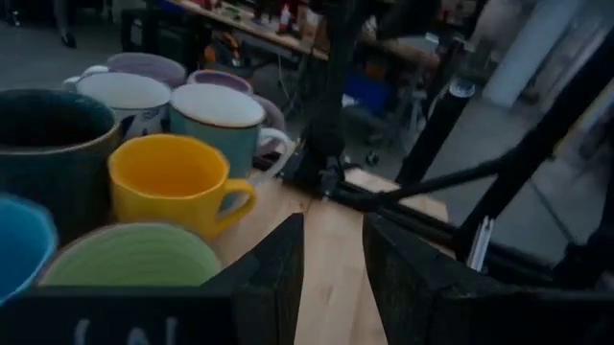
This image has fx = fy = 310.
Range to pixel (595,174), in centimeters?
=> 427.2 cm
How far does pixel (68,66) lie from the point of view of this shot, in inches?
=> 104.2 in
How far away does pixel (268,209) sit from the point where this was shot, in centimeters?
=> 60.6 cm
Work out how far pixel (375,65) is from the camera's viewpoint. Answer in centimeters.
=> 274.8 cm
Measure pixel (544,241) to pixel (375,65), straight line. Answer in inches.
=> 79.9 in
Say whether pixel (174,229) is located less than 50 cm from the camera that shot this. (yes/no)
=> yes
